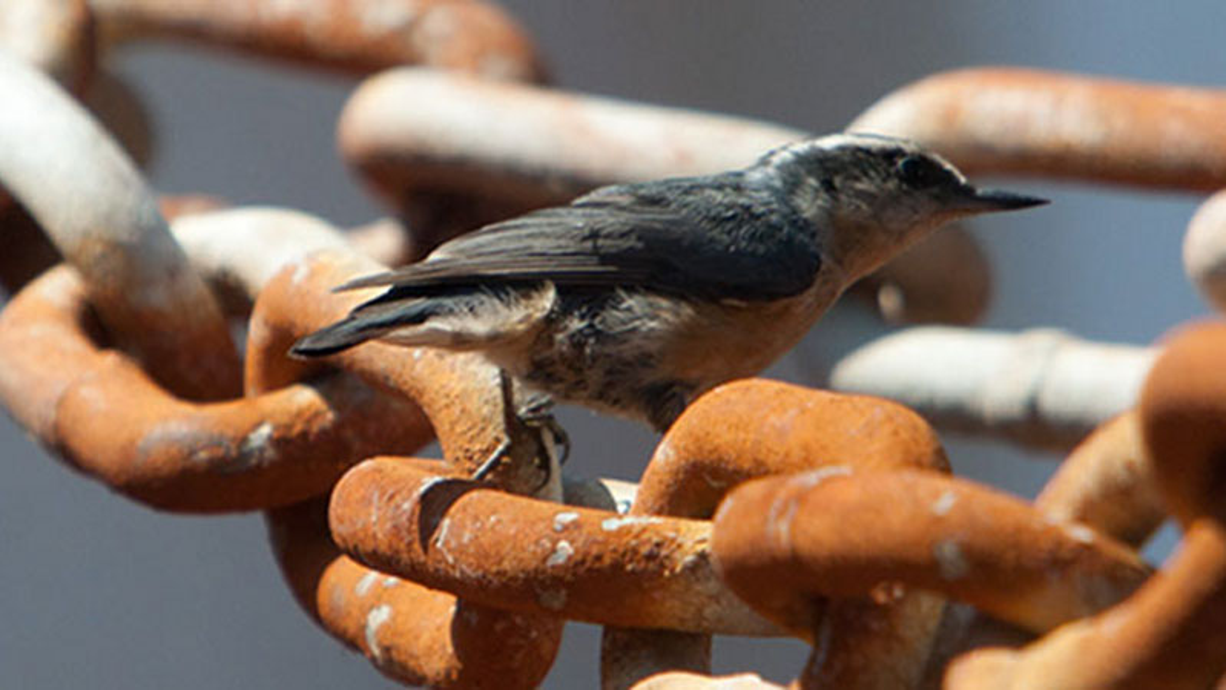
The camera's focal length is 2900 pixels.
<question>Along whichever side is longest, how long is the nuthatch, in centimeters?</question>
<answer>10.8</answer>
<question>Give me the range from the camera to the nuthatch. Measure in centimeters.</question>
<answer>41.0</answer>
